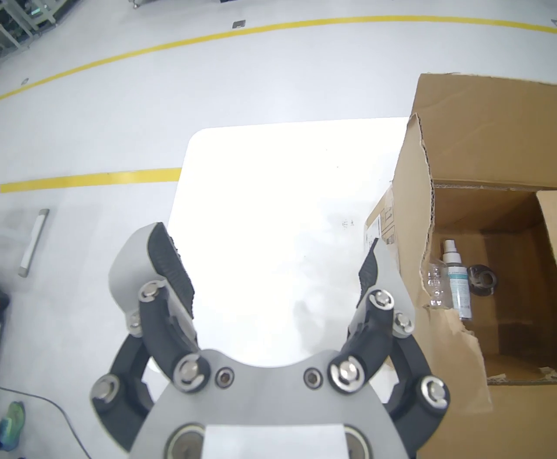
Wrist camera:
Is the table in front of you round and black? No, the table is white and has straight sides with rounded corners.
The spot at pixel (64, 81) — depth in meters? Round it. Roughly 1.9 meters
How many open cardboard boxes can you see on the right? There is one open cardboard box on the right.
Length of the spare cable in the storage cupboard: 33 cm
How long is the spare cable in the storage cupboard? The spare cable in the storage cupboard is 33 cm long.
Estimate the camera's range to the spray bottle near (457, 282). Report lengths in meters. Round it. Roughly 0.3 meters
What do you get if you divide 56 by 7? Dividing 56 by 7 gives 8.
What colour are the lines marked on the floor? The lines on the floor are yellow.
